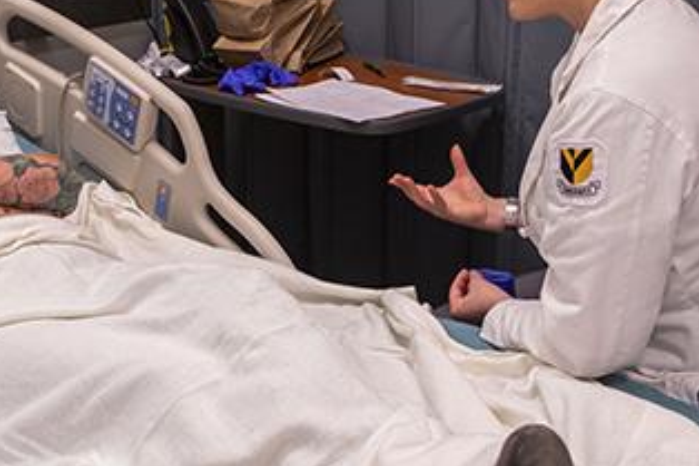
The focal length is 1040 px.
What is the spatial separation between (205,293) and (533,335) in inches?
21.3

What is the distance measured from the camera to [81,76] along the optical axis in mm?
2937

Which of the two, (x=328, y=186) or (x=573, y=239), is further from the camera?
(x=328, y=186)

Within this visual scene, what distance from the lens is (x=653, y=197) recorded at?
160 cm

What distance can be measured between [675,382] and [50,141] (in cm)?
156

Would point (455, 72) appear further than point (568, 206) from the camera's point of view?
Yes

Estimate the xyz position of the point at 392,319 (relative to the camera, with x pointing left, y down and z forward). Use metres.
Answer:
(-0.07, 0.15, 1.87)

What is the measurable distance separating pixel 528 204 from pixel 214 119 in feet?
4.46

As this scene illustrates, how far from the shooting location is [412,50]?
2.88 metres

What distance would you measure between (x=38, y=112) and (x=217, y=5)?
593mm

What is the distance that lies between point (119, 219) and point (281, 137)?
39.9 inches

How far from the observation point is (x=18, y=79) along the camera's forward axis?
253 cm

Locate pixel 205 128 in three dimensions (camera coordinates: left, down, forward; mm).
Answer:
(418, -306, 3013)

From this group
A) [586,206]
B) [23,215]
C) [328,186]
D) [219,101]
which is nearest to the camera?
[586,206]

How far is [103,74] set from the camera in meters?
2.30

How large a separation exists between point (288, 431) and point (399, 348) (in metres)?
0.47

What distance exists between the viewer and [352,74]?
2794mm

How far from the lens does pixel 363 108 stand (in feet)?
8.06

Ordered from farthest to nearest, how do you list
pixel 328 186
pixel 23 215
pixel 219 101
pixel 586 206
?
pixel 328 186 > pixel 219 101 > pixel 23 215 > pixel 586 206

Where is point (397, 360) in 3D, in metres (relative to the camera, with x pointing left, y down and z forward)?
(-0.08, 0.21, 1.75)

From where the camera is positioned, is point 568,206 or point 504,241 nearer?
point 568,206

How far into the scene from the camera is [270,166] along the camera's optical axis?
3.23 metres

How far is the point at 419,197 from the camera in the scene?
6.71 ft
